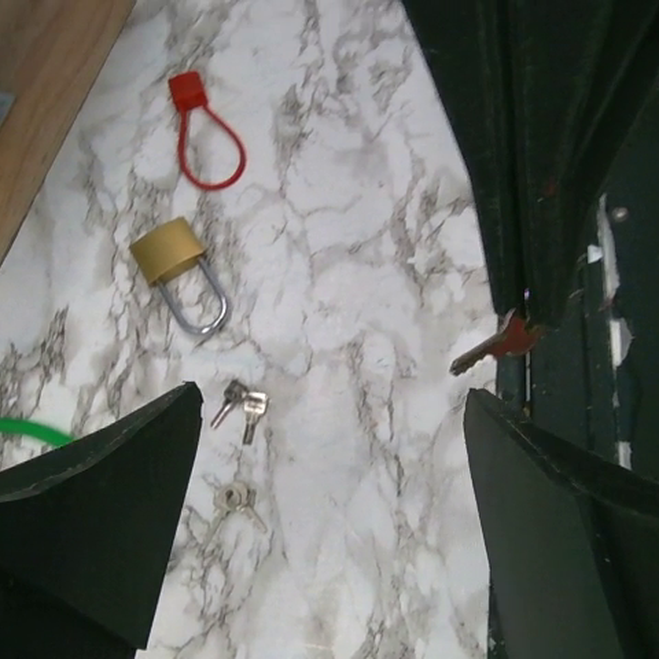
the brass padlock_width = 47 mm
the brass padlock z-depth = 468 mm
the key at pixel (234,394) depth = 430 mm
